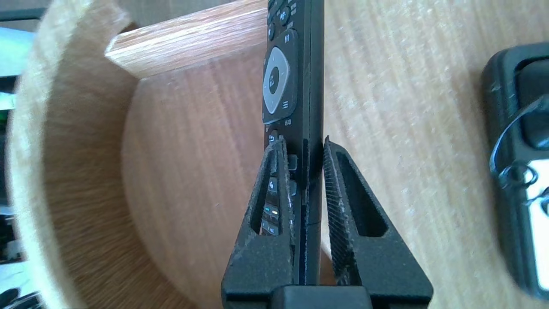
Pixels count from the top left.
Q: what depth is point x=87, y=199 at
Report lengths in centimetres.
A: 22.9
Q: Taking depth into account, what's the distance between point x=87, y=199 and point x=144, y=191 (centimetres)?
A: 6.5
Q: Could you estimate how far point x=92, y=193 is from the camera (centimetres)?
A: 23.8
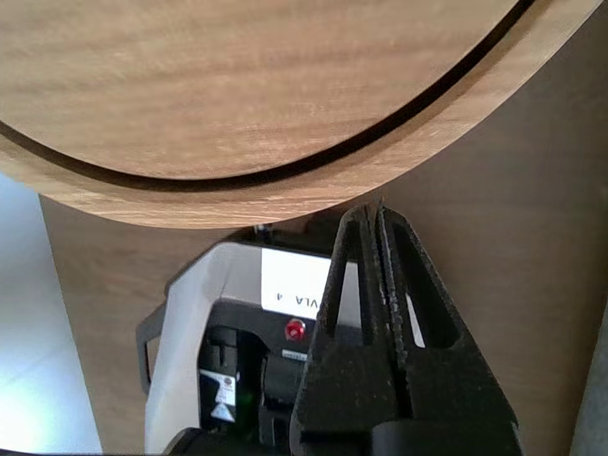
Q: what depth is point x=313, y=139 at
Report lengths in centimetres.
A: 17.0
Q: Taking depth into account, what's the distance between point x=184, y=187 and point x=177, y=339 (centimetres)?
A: 56.6
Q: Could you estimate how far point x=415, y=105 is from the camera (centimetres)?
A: 15.6
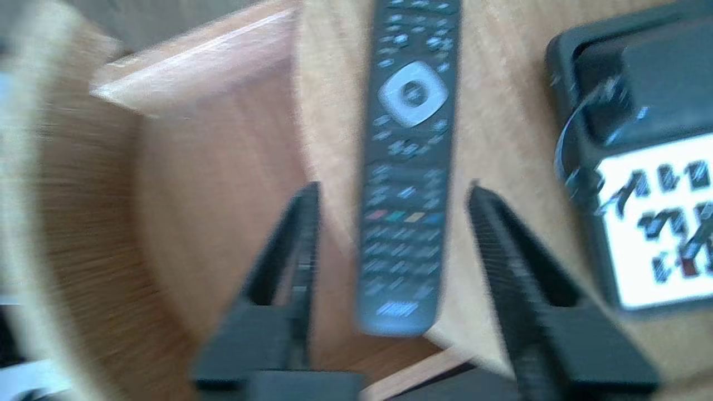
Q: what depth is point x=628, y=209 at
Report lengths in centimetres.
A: 16.8
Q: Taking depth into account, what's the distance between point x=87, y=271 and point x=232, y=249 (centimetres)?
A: 10.3
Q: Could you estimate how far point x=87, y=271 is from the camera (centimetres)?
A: 23.6
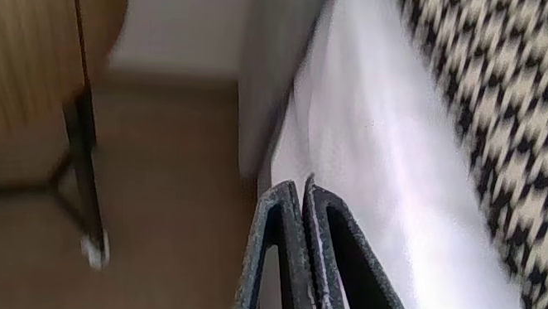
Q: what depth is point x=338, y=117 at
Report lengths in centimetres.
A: 41.6
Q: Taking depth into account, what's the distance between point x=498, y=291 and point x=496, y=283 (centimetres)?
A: 0.4
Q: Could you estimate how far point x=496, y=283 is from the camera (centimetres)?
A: 28.3
